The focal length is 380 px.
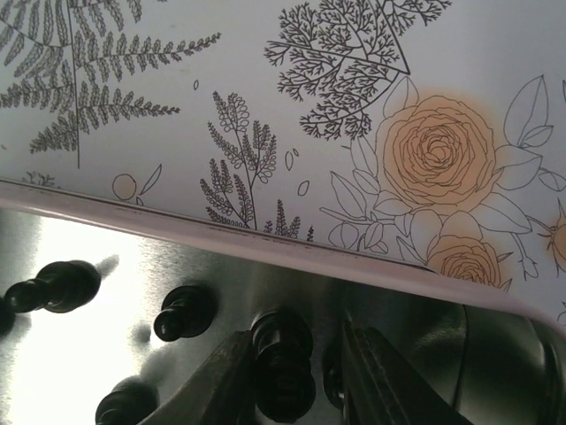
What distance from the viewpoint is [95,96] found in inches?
5.00

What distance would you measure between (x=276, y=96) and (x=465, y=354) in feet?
0.34

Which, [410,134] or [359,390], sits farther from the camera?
[410,134]

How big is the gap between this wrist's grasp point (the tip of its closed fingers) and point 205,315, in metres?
0.04

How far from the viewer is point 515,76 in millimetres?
125

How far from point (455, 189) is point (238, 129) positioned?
75mm

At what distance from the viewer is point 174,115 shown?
0.415 ft

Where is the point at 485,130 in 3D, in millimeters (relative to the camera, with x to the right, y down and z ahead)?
(68, -28, 124)

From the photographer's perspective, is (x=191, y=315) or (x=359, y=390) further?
(x=191, y=315)

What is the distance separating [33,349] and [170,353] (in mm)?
43

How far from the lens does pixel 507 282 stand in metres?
0.12

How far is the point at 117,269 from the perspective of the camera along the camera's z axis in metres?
0.12

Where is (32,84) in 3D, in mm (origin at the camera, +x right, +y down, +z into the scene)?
(-82, -42, 127)

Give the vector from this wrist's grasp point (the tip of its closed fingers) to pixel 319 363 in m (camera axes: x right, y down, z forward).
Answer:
(0.005, 0.013, 0.023)

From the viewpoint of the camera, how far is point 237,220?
0.411 ft

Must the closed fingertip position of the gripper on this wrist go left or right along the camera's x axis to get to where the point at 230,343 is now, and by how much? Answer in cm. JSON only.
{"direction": "left", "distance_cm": 1.8}

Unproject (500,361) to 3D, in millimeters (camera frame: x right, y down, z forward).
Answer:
(69, 47, 116)

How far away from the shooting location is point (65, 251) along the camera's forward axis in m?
0.12

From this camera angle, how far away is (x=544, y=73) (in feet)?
0.41

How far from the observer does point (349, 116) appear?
0.12 metres

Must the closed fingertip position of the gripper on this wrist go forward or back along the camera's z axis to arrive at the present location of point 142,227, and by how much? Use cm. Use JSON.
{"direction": "back", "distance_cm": 2.0}

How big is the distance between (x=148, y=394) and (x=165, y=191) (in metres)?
0.06

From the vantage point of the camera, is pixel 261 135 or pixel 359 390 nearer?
pixel 359 390

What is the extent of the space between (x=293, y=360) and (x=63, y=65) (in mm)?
118

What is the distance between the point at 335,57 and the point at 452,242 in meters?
0.07
